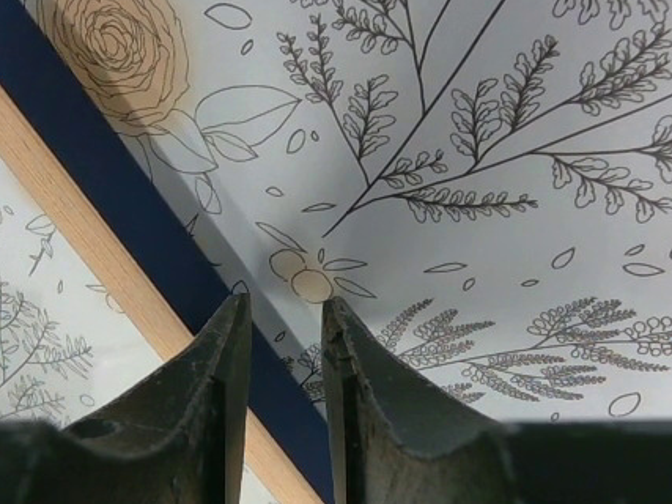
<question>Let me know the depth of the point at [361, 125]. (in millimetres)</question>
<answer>124 millimetres.</answer>
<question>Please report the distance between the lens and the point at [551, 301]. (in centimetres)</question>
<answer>13.3 centimetres.</answer>
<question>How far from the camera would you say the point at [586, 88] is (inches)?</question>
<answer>4.3 inches.</answer>
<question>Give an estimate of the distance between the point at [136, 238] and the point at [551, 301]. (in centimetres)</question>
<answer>9.7 centimetres.</answer>
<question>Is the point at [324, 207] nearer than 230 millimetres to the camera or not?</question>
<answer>Yes.</answer>
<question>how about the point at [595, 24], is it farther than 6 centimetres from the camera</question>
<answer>Yes.</answer>
